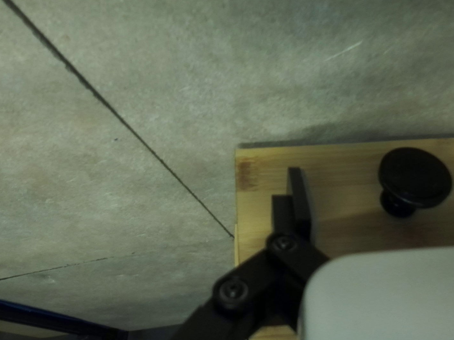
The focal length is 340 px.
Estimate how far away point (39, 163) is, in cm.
19.6
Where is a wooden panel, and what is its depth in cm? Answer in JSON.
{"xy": [342, 166], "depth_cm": 18.2}
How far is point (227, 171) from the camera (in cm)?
21.6
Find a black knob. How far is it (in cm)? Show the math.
Position in the image: (413, 179)
Edge pixels: (380, 184), (451, 178)
Span in pixels = sqrt((451 - 380)**2 + (184 - 178)**2) = 71 px
Actual span ~ 3.1 cm
Depth = focal length * actual span / span in pixels = 340 * 3.1 / 71 = 14.8 cm
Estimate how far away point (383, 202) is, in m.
0.167
